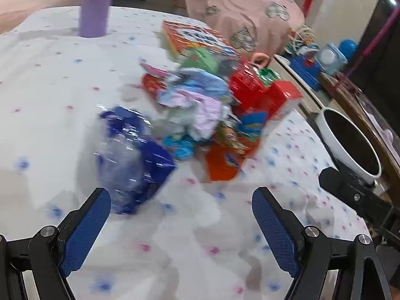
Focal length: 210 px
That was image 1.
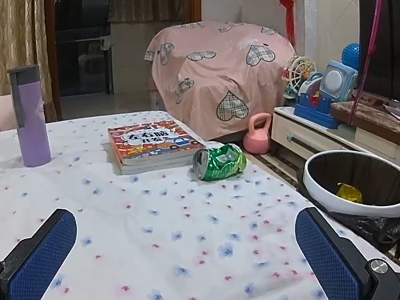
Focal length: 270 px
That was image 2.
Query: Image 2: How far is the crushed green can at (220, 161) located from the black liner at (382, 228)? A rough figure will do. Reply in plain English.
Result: The estimated distance from the black liner at (382, 228) to the crushed green can at (220, 161) is 285 mm.
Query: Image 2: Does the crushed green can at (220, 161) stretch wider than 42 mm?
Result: Yes.
